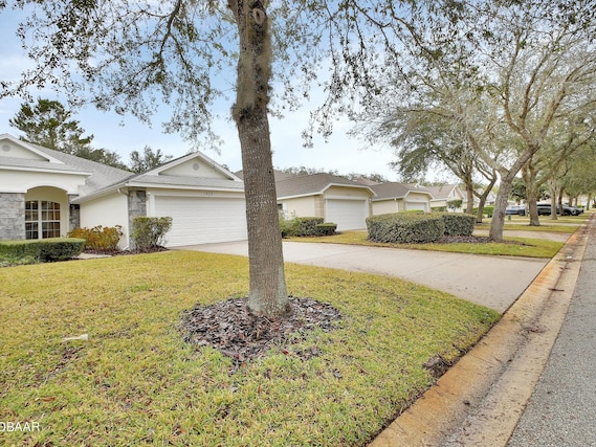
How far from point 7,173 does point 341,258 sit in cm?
1291

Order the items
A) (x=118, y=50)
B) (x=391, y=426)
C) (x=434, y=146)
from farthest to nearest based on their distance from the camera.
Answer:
(x=434, y=146) → (x=118, y=50) → (x=391, y=426)

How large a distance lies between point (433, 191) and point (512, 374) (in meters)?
46.2

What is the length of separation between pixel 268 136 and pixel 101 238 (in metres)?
11.3

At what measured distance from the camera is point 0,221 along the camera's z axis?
1115cm

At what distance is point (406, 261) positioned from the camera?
8353mm

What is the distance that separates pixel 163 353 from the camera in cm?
279

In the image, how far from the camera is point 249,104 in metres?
3.27

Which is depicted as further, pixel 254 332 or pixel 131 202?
pixel 131 202

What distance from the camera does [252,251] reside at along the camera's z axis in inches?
134

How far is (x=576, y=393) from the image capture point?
8.26ft

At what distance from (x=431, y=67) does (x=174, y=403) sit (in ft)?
19.3

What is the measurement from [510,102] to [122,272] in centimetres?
1384

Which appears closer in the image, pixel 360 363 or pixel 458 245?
pixel 360 363

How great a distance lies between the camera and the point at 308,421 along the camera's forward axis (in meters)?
1.99

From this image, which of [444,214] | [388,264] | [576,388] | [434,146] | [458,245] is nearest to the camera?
[576,388]

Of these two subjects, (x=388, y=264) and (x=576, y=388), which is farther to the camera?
(x=388, y=264)

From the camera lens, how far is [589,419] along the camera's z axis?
7.21 ft

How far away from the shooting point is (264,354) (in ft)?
9.08

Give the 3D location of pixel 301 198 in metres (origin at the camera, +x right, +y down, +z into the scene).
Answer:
(0.18, -1.68, 20.78)

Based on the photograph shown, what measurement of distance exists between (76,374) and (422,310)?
3.82 metres

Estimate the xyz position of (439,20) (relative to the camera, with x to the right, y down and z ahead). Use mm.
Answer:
(2167, -3122, 4829)

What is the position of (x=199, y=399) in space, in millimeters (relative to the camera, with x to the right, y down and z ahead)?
(-692, 1233, 2156)
